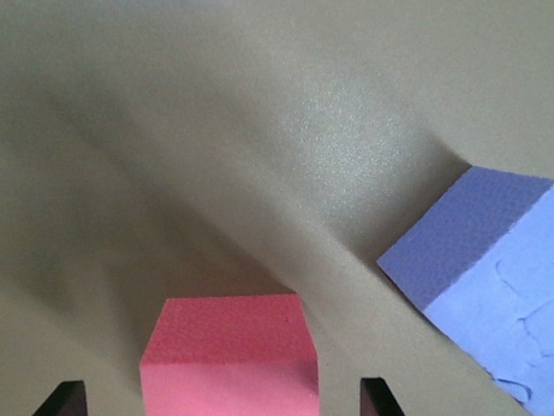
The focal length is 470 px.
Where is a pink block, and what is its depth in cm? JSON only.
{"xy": [230, 380], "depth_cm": 15.6}
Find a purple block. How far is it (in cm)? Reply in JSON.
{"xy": [507, 263], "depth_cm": 14.7}
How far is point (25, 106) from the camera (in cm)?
19.0
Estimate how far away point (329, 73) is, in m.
0.19
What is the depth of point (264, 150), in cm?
19.6
